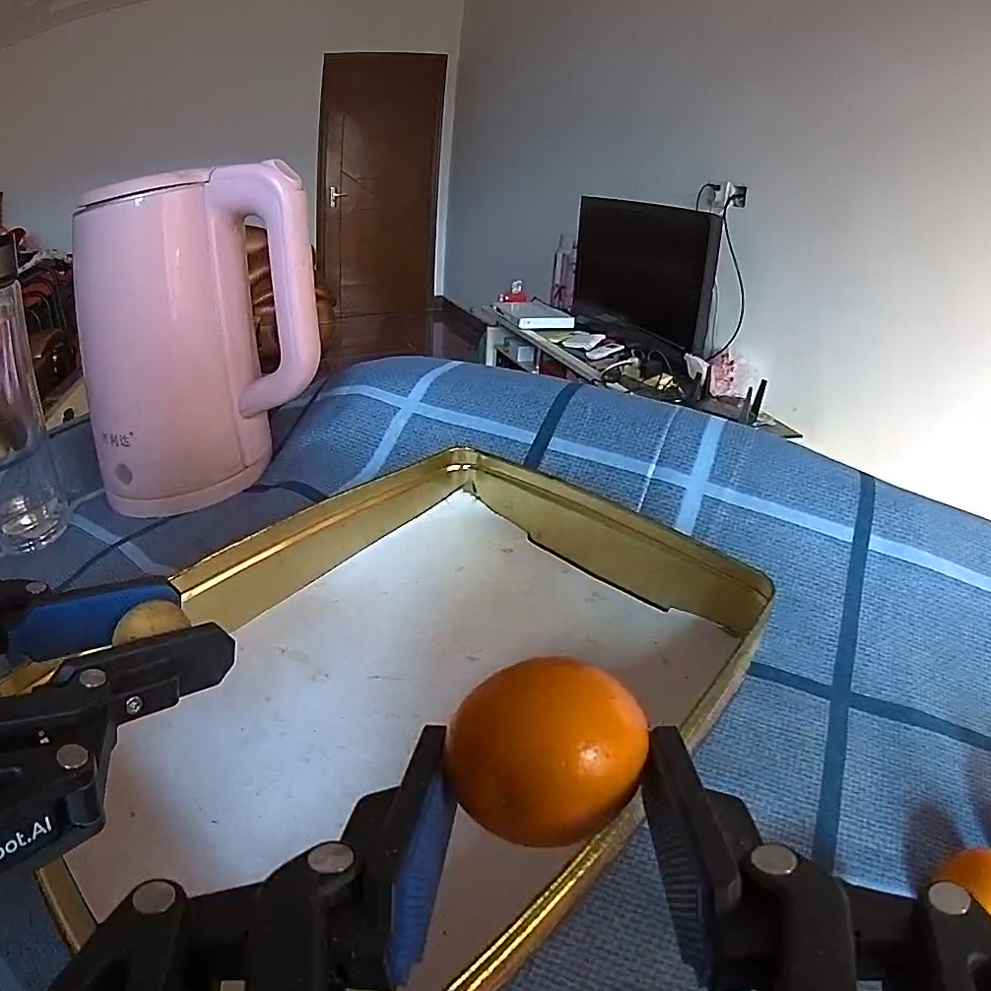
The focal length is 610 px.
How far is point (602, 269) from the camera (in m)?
1.95
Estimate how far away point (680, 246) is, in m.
1.54
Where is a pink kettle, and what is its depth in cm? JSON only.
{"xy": [180, 395], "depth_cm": 31.8}
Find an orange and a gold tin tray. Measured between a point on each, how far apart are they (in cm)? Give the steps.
Orange: at (547, 746), depth ≈ 9.6 cm
Gold tin tray: at (656, 563), depth ≈ 29.4 cm
Gap across the image ≈ 6.5 cm
Depth gap = 29.4 − 9.6 = 19.8 cm
Total distance = √(gap across the image² + depth gap²) = √(6.5² + 19.8²) = 20.8 cm
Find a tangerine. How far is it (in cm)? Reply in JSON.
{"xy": [979, 871], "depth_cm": 15.9}
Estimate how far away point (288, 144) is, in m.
2.98
